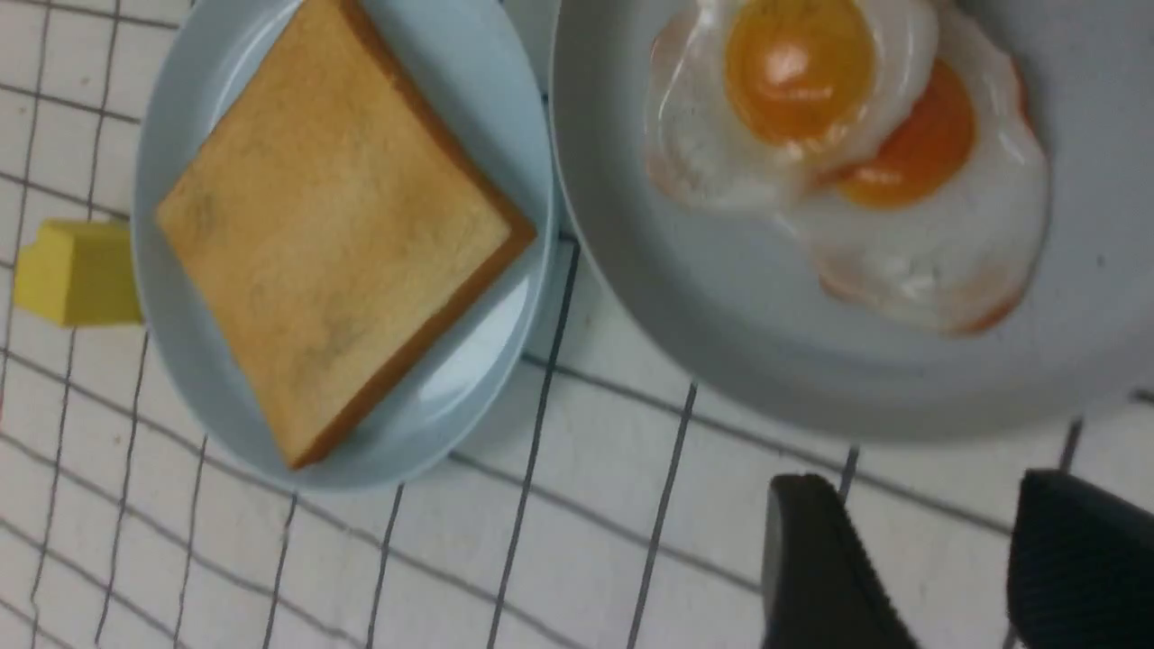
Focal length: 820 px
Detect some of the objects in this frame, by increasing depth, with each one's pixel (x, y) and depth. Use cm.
fried egg: [943, 231], 21.4 cm
fried egg: [751, 105], 22.6 cm
gray plate: [736, 305], 24.1 cm
light blue plate: [466, 57], 28.0 cm
toast slice: [332, 228], 28.5 cm
yellow block: [74, 273], 32.6 cm

